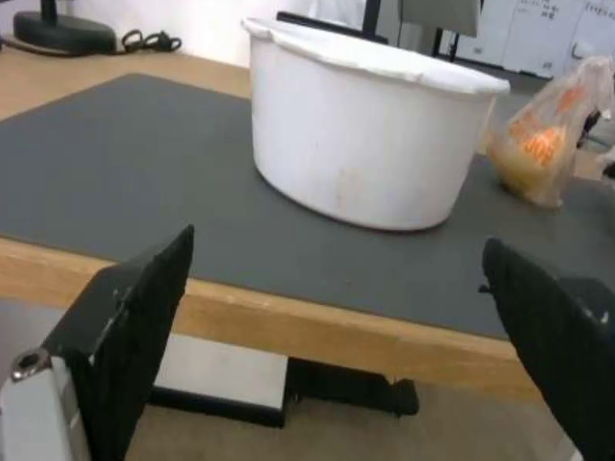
What is the distance between the camera and the bowl located at <366, 135>?
27.0cm.

Find the difference in distance from the camera, the spot at <120, 47> versus the spot at <403, 177>.
44.9cm.

Which has the larger depth value, the spot at <271, 287> or the spot at <382, 78>?
The spot at <382, 78>.

Compare the depth of the spot at <37, 286> and the spot at <422, 16>; which is closer to the camera?
The spot at <37, 286>.

Give an estimate of the distance between the bowl located at <366, 135> and the spot at <120, 47>.
64.4cm.

Could you estimate how far the spot at <121, 250> is from the camera?
21.4cm.

dist the spot at <271, 287> to the spot at <382, 78>?
12.5cm.

